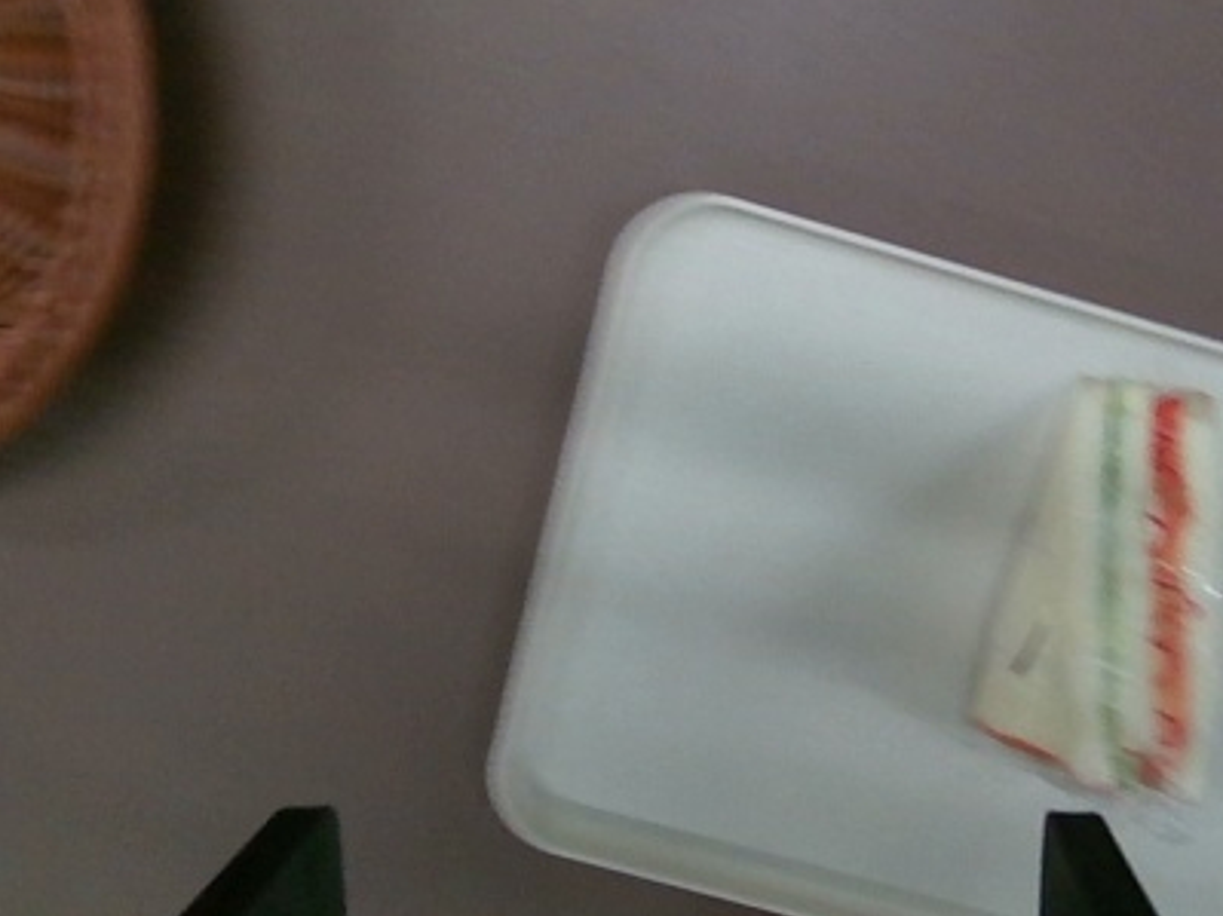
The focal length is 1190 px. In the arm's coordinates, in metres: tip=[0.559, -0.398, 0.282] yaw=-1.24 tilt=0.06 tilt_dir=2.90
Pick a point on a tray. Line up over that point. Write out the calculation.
Tray: pixel (813, 421)
Spot straight below the gripper: (776, 424)
Offset right in the picture ≈ 0.013 m
Offset up in the picture ≈ 0.001 m
Picture right, in the arm's axes = (cos(yaw), sin(yaw)) = (cos(-1.24), sin(-1.24)) = (0.325, -0.946)
Picture up, in the arm's axes = (-sin(yaw), cos(yaw)) = (0.946, 0.325)
Move = offset right × picture right + offset up × picture up = 0.013 × (0.325, -0.946) + 0.001 × (0.946, 0.325) = (0.005, -0.012) m
Target = tip + move = (0.559, -0.398) + (0.005, -0.012) = (0.564, -0.410) m
Length of the move = √(0.005² + (-0.012)²) = 0.013 m
Lined up to begin with (within 0.02 m)? 0.013 < 0.02, so yes
